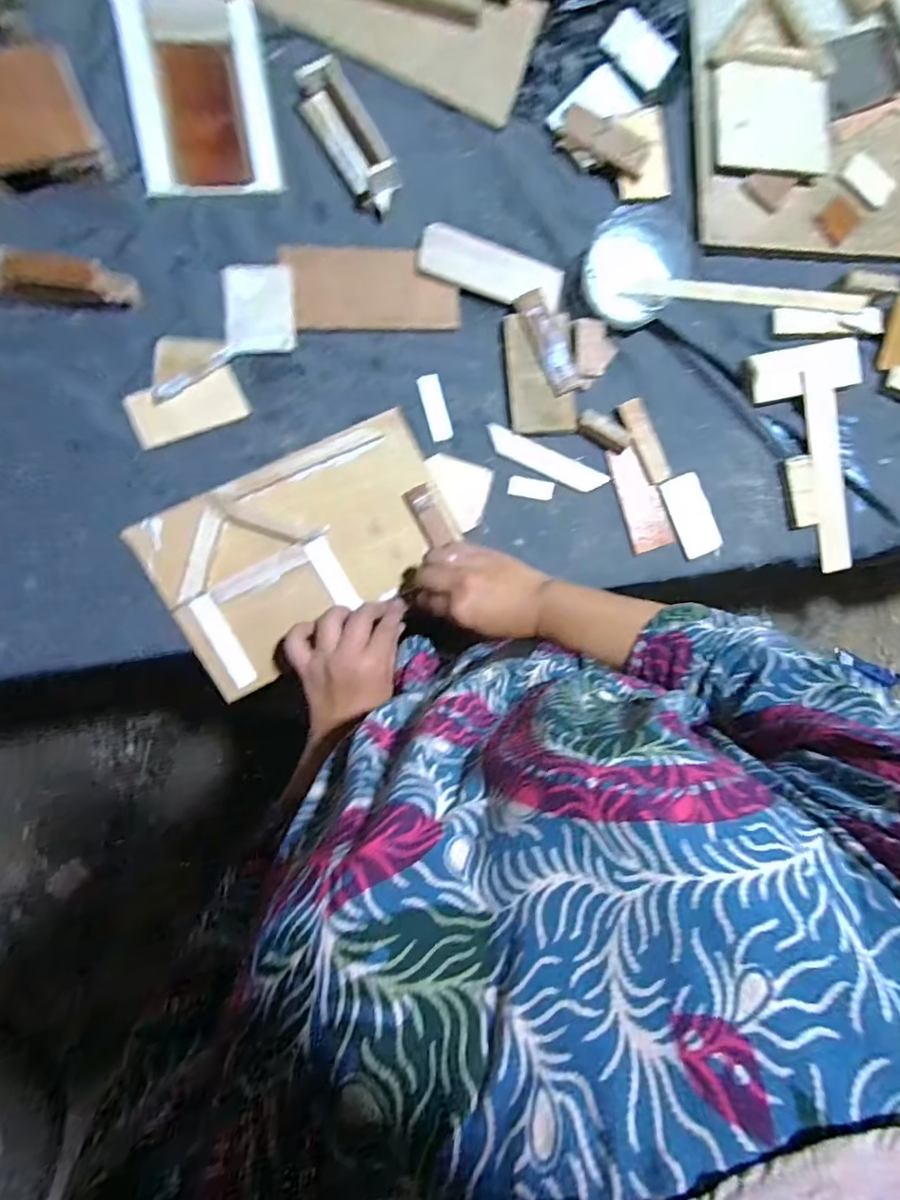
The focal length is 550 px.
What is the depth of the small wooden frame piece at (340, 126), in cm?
46.2
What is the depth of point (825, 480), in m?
0.557
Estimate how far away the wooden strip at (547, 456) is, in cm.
52.6
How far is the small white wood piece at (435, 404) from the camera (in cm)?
51.5
